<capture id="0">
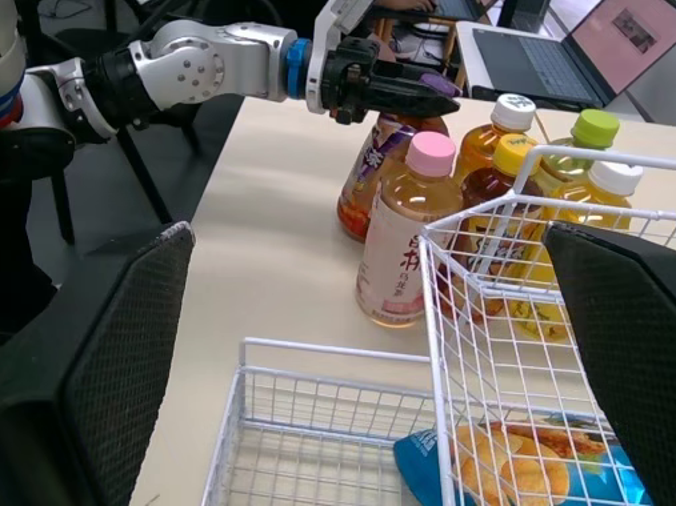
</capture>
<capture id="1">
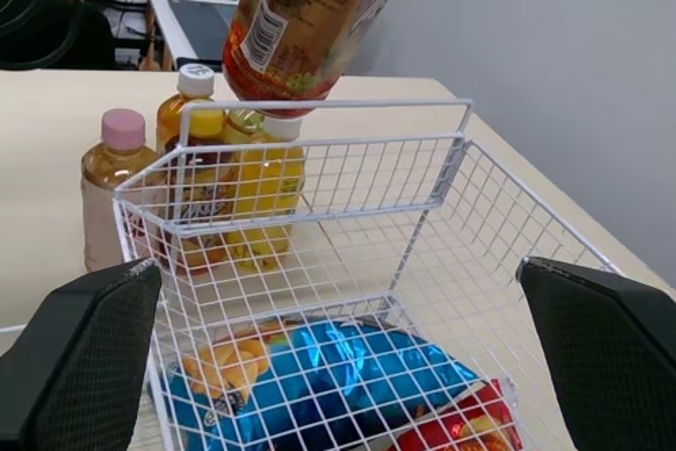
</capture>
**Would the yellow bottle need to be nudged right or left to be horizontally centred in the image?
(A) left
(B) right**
(B) right

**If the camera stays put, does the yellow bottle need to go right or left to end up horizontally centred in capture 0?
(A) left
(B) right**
(A) left

